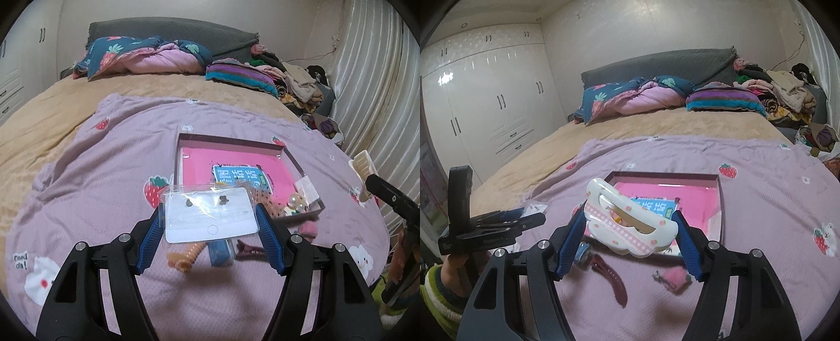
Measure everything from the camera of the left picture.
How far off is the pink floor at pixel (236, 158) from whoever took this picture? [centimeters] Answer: approx. 40.1cm
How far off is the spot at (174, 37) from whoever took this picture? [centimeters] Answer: approx. 139.5cm
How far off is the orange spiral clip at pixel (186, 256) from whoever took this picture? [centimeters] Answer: approx. 18.9cm
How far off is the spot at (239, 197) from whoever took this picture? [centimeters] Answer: approx. 12.0cm
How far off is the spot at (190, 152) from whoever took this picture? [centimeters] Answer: approx. 38.0cm
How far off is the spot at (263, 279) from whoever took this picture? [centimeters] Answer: approx. 18.9cm
